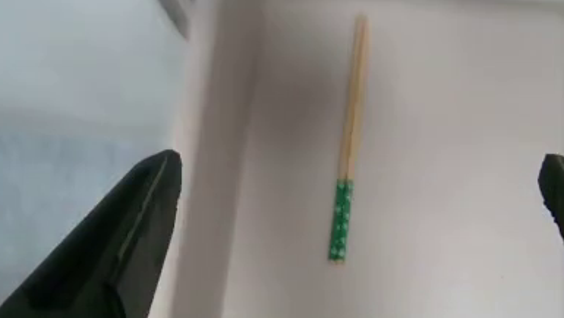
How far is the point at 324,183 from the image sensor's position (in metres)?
0.46

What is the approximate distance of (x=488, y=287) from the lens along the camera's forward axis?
16.40 inches

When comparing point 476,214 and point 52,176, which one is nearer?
point 476,214

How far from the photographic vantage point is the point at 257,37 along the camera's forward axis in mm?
453

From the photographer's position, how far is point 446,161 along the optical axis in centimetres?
44.4

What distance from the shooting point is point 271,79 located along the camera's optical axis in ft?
1.53

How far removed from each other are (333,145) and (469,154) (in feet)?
0.43

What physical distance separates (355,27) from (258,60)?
0.329 feet

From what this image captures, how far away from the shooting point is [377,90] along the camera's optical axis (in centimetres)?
46.1

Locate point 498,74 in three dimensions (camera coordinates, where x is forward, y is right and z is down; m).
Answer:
(0.442, 0.207, -0.081)

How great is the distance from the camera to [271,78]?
18.36 inches

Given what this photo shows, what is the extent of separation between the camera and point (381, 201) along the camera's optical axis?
0.45 meters

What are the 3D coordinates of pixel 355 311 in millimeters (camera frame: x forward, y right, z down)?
(426, 67, 139)

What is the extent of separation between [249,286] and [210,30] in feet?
0.75

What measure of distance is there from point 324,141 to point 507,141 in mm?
175

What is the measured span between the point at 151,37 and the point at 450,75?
0.27 meters

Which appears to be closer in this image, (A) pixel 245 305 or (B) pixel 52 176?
(A) pixel 245 305

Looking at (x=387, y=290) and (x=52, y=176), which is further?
(x=52, y=176)

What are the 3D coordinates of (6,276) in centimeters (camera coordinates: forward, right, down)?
(83.2, -45.5, 19.6)

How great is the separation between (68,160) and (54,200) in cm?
7.1

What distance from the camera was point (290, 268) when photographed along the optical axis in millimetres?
441
